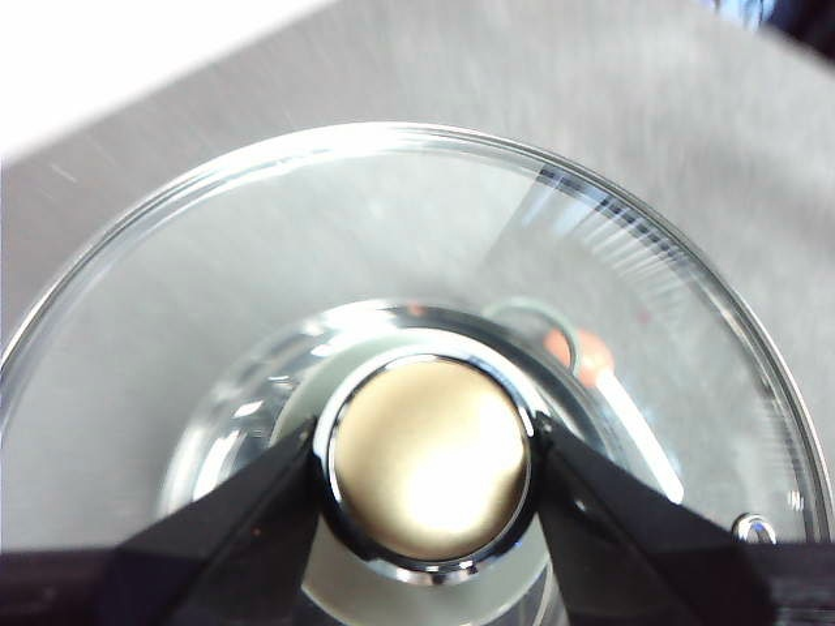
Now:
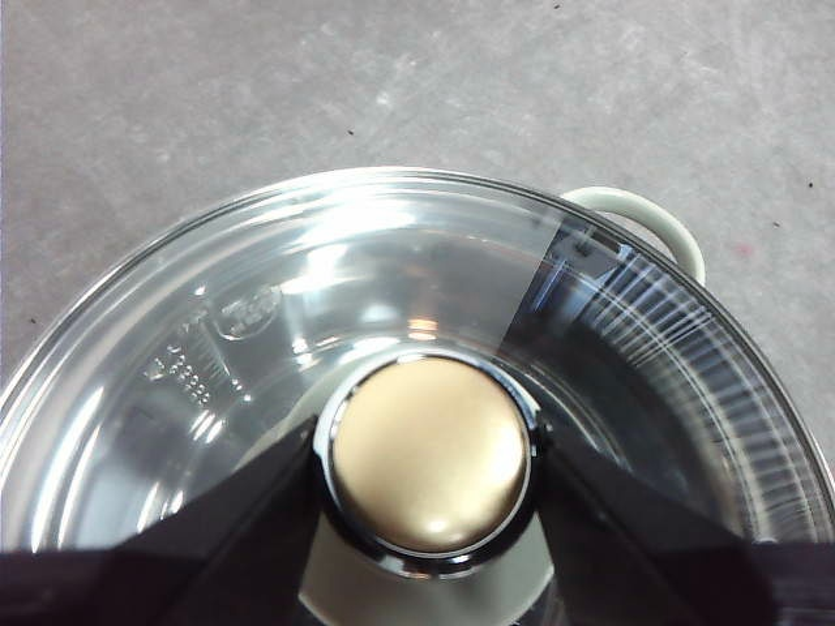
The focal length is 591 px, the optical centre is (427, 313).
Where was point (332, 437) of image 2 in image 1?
moved
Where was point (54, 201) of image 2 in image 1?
[128, 301]
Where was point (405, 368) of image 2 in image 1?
moved
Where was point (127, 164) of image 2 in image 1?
[181, 270]
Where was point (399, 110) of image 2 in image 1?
[384, 216]
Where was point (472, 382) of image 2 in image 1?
moved
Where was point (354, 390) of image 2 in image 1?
moved
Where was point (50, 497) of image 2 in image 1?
hidden
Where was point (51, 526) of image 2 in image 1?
hidden
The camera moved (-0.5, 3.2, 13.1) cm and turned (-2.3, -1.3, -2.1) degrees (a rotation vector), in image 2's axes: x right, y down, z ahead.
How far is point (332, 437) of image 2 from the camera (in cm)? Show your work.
In image 1: it moved, so can't triangulate
Depth ≈ 11.4 cm
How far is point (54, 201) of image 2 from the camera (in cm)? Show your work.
In image 1: (128, 301)
Lens distortion: small
Without the rotation = (128, 301) rotated by (2.3, 1.3, 2.1) degrees = (145, 267)
Disparity in x = 145 - 54 = 91 px
Pixels from centre = 145 - 427 = -282 px
Depth = (focal length * move right - pixels from centre * move ahead) / disparity = (591 * (-0.5) - (-282) * 13.1) / 91 = (-295.5 - (-3694.2)) / 91 = 3398.7 / 91 = 37.3 cm
